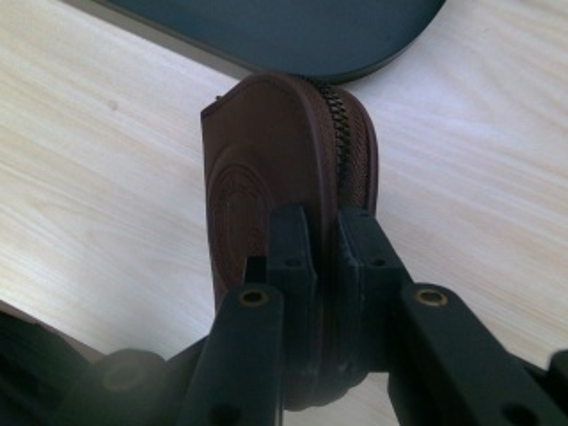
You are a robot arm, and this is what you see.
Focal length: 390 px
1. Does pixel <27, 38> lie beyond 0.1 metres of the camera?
yes
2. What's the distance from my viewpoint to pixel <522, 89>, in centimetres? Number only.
21.2
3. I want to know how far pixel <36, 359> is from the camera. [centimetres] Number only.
30.8
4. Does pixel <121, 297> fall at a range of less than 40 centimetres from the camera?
yes
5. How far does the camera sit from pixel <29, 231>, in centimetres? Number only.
24.7
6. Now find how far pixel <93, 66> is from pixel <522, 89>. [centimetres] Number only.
24.8
